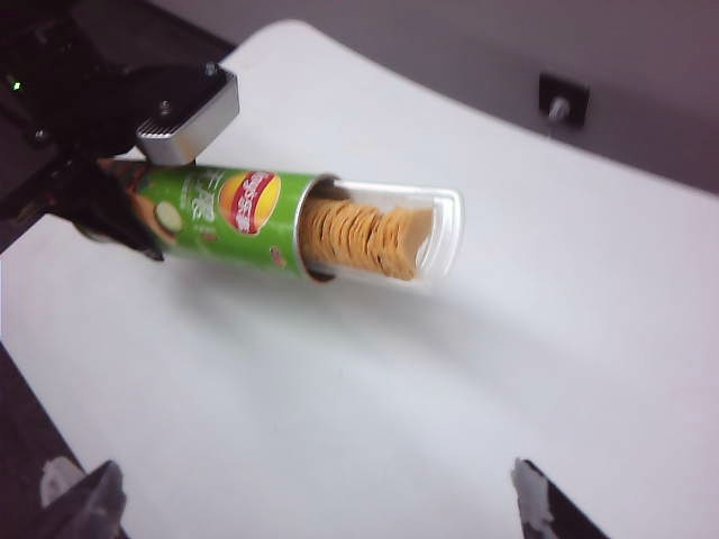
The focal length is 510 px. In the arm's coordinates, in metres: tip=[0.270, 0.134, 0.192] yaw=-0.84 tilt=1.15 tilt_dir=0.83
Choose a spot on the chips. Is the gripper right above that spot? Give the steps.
Chips: pixel (360, 236)
Spot straight below the gripper: below the picture
Gap right in the picture ≈ -0.023 m
Gap up in the picture ≈ 0.145 m
Picture right, in the arm's axes = (cos(yaw), sin(yaw)) = (cos(-0.84), sin(-0.84)) = (0.667, -0.745)
Picture up, in the arm's axes = (-sin(yaw), cos(yaw)) = (0.745, 0.667)
Move = gap right * picture right + gap up * picture up = -0.023 * (0.667, -0.745) + 0.145 * (0.745, 0.667) = (0.093, 0.114) m
New position = tip + move = (0.270, 0.134) + (0.093, 0.114) = (0.363, 0.248) m
Distance to move = sqrt(0.093^2 + 0.114^2) = 0.147 m
Lined up (within 0.02 m)? 0.147 >= 0.02, so no
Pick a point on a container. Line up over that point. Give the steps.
Container: pixel (388, 236)
Spot straight below the gripper: below the picture
Gap right in the picture ≈ -0.007 m
Gap up in the picture ≈ 0.141 m
Picture right, in the arm's axes = (cos(yaw), sin(yaw)) = (cos(-0.84), sin(-0.84)) = (0.667, -0.745)
Picture up, in the arm's axes = (-sin(yaw), cos(yaw)) = (0.745, 0.667)
Move = gap right * picture right + gap up * picture up = -0.007 * (0.667, -0.745) + 0.141 * (0.745, 0.667) = (0.100, 0.099) m
New position = tip + move = (0.270, 0.134) + (0.100, 0.099) = (0.370, 0.233) m
Distance to move = sqrt(0.100^2 + 0.099^2) = 0.141 m
Lined up to begin with (within 0.02 m)? 0.141 >= 0.02, so no
